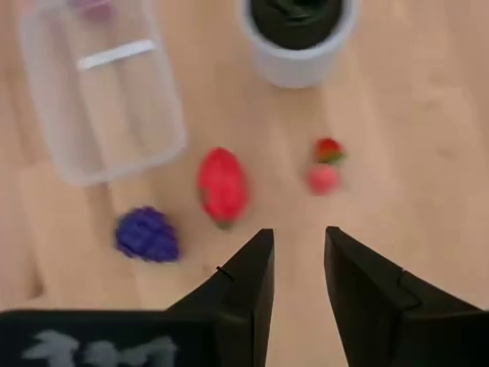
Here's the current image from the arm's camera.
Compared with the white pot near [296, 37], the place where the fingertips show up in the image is lower.
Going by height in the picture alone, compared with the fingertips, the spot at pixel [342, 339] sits lower.
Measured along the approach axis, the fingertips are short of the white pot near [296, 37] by 19.2 cm.
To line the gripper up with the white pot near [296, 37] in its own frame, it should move 1.3 cm right and 7.4 cm up.
